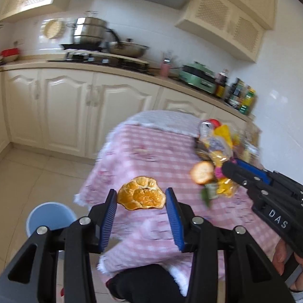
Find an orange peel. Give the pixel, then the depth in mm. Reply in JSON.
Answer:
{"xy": [140, 197], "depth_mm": 125}

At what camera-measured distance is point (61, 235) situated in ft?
0.20

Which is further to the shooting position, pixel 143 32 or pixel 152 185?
pixel 143 32

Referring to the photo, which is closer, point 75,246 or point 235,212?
point 75,246

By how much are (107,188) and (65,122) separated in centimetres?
78.0

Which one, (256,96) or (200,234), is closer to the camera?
(200,234)

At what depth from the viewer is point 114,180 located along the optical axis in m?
0.31

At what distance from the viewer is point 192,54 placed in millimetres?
1172

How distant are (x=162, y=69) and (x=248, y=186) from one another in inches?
49.36

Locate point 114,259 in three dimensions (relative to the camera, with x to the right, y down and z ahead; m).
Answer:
(-0.090, 0.278, 0.296)

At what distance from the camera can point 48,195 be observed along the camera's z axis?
787mm

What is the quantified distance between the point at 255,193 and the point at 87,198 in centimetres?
43.8

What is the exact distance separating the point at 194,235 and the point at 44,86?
3.543 ft

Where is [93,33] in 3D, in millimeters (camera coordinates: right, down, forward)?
(-400, -863, 750)

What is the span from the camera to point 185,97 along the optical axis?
2.899 feet

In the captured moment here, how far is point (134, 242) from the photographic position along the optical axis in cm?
23.2

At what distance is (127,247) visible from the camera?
250 mm

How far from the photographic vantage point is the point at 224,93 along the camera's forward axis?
46.26 inches
